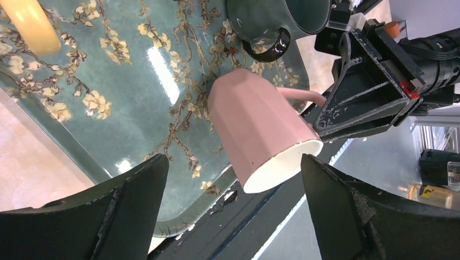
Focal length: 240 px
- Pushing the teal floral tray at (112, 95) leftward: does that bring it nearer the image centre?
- no
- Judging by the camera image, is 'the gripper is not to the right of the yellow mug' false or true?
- false
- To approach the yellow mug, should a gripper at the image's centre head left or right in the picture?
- left
